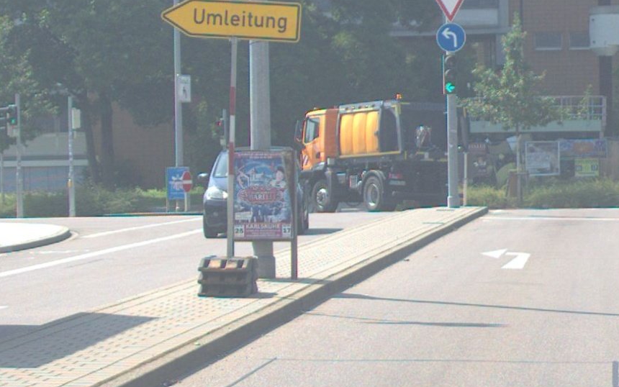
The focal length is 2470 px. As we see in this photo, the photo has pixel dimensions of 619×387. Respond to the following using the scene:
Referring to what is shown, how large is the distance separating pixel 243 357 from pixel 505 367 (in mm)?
1914

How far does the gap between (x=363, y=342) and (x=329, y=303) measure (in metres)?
3.51

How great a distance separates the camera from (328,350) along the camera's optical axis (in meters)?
17.9

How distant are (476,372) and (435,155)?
50822 millimetres

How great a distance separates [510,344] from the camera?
18494 millimetres

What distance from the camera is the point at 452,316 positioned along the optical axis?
836 inches

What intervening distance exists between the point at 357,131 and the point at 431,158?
3.75 metres

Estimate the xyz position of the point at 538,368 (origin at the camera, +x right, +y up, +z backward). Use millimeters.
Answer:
(1521, -1157, -16337)

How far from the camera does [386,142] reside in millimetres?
69267

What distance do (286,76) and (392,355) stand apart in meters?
7.27

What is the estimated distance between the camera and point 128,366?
50.1ft

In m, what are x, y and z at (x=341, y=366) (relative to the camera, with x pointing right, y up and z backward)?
(0.22, -1.16, -16.63)

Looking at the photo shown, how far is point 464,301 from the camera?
2310 centimetres

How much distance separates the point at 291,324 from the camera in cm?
1965

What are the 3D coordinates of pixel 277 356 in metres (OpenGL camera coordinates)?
(-0.22, -1.14, -17.35)

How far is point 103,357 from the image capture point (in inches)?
623

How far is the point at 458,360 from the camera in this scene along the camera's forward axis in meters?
17.2

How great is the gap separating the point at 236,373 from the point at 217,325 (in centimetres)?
242
